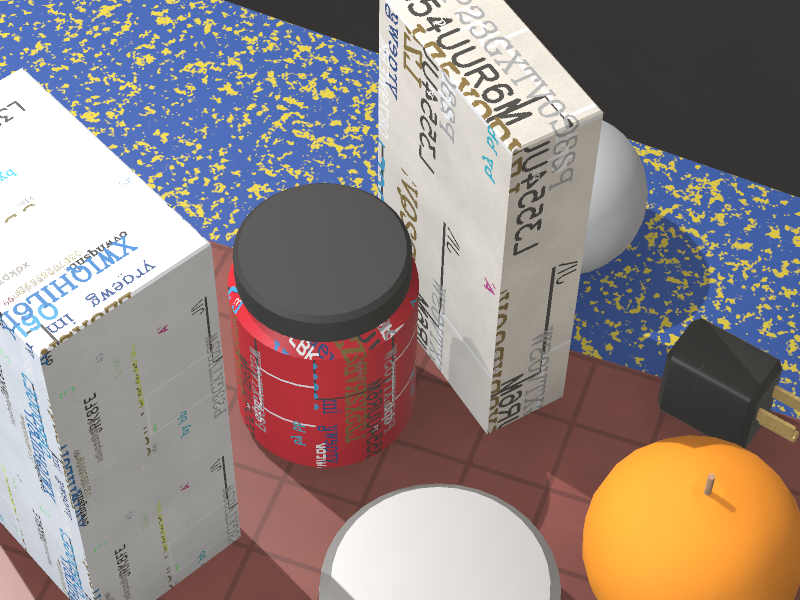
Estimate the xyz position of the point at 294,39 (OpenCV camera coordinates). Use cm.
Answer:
(-4.8, -11.9, 89.1)

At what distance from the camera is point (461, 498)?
702 mm

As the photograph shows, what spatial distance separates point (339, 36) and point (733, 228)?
521 mm

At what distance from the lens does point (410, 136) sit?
0.701m

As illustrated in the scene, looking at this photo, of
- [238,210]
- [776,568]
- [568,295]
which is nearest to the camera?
[776,568]

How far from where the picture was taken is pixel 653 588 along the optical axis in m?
0.658

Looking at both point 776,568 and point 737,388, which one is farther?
point 737,388

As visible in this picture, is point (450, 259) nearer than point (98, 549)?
No

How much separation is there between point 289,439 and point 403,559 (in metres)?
0.074

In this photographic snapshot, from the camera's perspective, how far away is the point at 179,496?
67.7 cm

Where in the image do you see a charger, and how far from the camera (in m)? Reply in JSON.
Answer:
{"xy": [723, 386], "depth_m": 0.732}

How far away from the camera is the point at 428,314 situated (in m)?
0.763

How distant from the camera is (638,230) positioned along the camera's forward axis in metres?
0.826

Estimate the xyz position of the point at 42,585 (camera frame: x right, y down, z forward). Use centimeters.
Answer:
(-13.2, 10.5, 71.8)

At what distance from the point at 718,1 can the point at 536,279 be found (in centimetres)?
48.2

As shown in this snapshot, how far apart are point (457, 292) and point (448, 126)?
0.267 ft

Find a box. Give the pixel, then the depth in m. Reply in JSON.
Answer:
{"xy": [487, 194], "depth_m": 0.661}

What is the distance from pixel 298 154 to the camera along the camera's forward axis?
33.42 inches

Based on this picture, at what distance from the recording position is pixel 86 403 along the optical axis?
1.963ft
